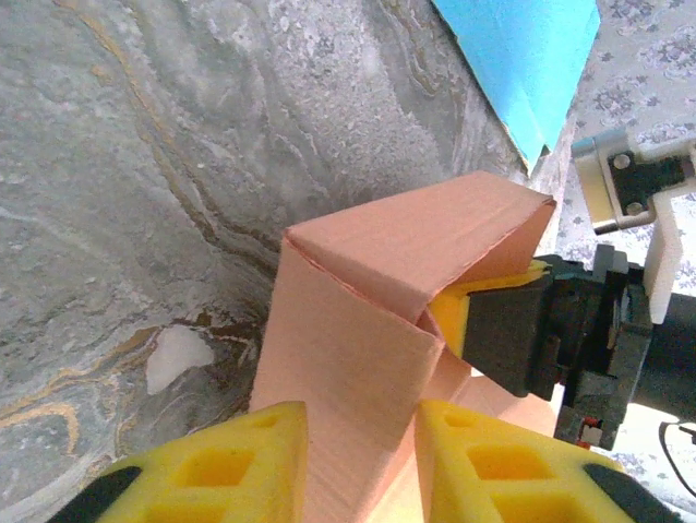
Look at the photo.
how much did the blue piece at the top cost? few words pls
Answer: can't tell from photo
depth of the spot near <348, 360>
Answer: about 9.6 centimetres
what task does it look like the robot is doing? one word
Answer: folding
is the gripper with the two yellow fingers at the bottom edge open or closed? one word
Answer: open
